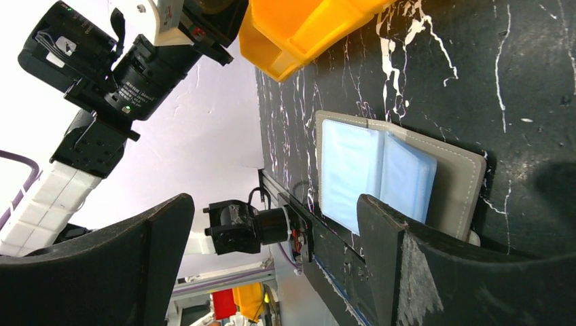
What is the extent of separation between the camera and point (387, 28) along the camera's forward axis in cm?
20.8

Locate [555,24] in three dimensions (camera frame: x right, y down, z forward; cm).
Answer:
(10.0, -5.3, 11.0)

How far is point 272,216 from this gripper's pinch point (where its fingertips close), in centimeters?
37.7

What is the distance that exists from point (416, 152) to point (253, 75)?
667 millimetres

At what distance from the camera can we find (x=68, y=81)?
28.5 cm

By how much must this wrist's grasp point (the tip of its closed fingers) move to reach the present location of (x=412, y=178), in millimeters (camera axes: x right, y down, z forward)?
(78, -11, 17)

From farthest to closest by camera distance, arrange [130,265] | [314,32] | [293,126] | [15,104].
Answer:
[15,104] > [293,126] > [314,32] > [130,265]

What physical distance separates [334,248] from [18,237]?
388 millimetres

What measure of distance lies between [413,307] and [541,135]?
0.301 ft

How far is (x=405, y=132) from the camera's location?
195 mm

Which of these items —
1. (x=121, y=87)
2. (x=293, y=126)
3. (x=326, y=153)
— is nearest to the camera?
(x=326, y=153)

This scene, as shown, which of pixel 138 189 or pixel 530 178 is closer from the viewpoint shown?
pixel 530 178

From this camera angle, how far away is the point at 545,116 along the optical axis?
11.6cm

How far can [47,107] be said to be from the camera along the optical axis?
66.9 cm

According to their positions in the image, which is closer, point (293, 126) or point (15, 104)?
point (293, 126)

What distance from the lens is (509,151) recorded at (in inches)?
5.21

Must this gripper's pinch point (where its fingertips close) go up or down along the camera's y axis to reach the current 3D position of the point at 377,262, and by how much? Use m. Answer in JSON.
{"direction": "down", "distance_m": 0.021}

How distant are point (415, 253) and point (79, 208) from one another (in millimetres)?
413

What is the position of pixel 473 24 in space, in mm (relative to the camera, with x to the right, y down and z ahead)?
(90, -69, 142)

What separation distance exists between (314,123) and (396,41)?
0.183 m

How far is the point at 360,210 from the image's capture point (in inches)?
5.56

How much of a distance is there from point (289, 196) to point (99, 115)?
1.118 ft

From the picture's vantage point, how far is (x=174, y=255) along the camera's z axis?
0.124m

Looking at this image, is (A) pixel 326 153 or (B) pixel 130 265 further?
(A) pixel 326 153

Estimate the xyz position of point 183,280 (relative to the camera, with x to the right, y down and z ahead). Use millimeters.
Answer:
(-292, 318, 811)

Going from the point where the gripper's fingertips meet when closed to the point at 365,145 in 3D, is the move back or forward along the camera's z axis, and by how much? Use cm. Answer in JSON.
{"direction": "forward", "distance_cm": 7.9}

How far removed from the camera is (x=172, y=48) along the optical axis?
28.8 centimetres
